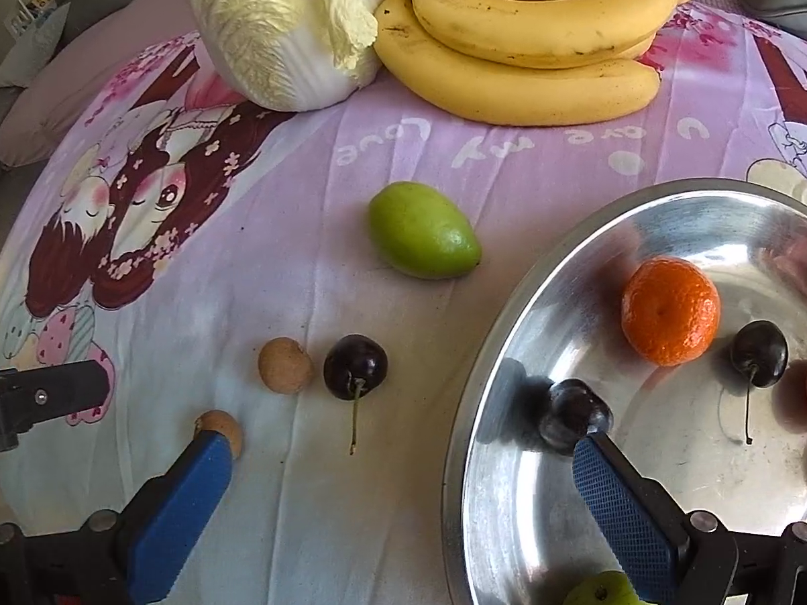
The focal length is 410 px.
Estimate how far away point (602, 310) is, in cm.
15.4
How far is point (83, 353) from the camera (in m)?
0.238
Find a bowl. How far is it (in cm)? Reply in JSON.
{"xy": [523, 536], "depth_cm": 13.3}
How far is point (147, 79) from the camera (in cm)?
37.5
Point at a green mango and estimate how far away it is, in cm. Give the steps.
Position in the image: (418, 231)
Edges: (381, 190), (459, 275)
Span in the image = sqrt((459 - 381)^2 + (275 - 190)^2) = 115 px
Actual span ≈ 5.0 cm
Depth = focal length * actual span / span in the image = 410 * 5.0 / 115 = 17.8 cm
